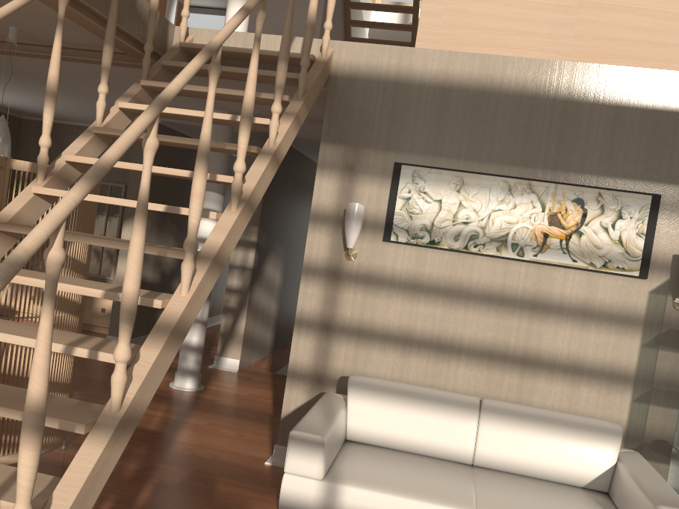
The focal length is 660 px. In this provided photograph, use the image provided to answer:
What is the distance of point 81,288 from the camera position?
7.82 ft

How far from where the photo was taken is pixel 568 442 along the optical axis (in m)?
3.46

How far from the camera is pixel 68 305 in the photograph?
3.62 metres

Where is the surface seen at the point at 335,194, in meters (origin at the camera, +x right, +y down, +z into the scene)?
(-0.03, -0.38, 4.14)

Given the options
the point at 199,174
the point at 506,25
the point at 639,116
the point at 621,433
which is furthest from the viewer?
the point at 506,25

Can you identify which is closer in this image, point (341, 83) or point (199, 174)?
point (199, 174)

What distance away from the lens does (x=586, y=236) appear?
3884 mm

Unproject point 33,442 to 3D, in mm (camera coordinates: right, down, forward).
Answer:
(-742, 457, 1585)

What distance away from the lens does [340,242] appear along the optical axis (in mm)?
4140

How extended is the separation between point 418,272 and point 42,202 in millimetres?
2153

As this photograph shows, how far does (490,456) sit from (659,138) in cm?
204

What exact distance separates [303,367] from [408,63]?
199 cm

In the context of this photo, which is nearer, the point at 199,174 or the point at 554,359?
the point at 199,174

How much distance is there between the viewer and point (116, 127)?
351 cm

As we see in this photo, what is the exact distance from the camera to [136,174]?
22.3 ft

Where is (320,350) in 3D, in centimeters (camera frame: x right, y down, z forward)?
(-12, 60, 416)

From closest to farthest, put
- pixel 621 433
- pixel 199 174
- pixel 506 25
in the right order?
pixel 199 174
pixel 621 433
pixel 506 25

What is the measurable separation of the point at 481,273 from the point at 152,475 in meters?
2.25

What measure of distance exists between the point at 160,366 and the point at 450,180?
2.34 m

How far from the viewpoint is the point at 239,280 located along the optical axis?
6607mm

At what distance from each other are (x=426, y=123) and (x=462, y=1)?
85cm

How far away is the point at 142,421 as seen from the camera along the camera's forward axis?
15.2ft
